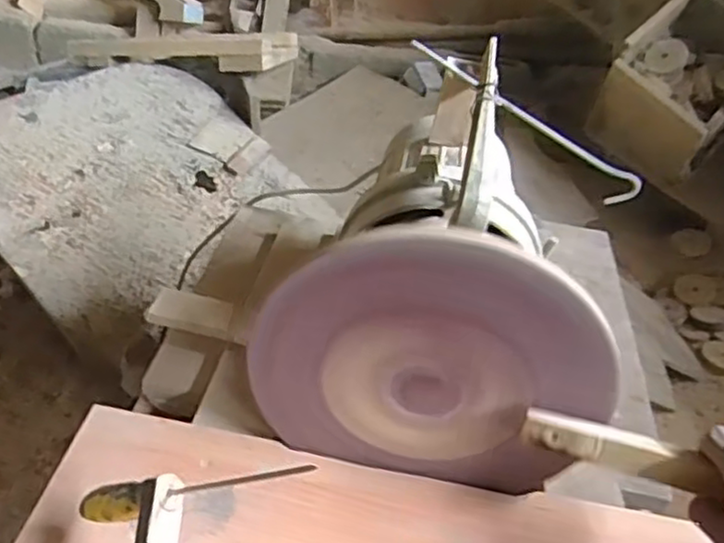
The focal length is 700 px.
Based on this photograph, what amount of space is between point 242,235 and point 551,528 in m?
0.51

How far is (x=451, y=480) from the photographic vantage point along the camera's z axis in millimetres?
589

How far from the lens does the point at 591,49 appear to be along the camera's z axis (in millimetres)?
1844

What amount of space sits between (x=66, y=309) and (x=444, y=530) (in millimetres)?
758

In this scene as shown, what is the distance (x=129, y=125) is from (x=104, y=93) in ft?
0.32

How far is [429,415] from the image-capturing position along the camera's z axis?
534mm

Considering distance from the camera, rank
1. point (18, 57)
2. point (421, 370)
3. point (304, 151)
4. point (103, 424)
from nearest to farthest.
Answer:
point (421, 370) < point (103, 424) < point (304, 151) < point (18, 57)

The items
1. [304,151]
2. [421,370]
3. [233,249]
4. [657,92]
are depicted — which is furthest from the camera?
[304,151]

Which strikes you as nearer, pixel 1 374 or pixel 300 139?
pixel 1 374

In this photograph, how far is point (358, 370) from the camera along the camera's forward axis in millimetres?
522

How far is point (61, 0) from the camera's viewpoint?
6.784 ft

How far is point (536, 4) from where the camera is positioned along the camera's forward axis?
188.5 centimetres

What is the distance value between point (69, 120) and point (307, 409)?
99.3 centimetres

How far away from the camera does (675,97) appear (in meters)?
1.32

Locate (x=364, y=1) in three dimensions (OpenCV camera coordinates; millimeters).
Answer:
(6, -809, 2104)

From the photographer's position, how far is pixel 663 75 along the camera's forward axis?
136.4 centimetres

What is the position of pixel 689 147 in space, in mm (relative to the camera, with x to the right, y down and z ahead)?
(616, -234, 1342)

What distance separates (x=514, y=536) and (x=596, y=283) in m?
0.44

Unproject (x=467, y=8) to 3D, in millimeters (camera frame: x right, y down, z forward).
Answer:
(301, -751, 2018)

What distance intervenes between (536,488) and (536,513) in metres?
0.03

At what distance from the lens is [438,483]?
0.59 metres

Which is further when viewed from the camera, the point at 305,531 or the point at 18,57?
the point at 18,57
